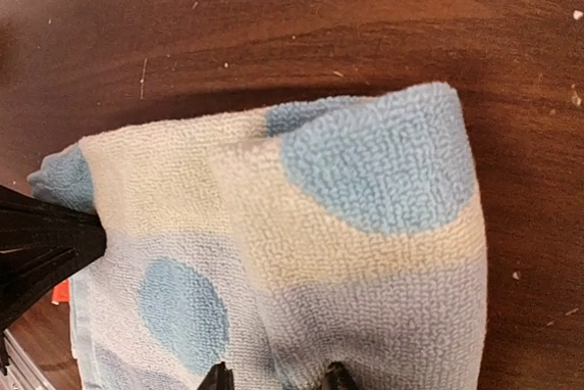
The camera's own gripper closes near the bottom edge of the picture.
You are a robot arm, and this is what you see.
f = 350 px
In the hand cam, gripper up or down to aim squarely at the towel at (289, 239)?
up
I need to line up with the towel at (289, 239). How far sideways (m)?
0.003m to the right
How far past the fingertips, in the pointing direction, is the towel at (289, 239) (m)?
about 0.008m
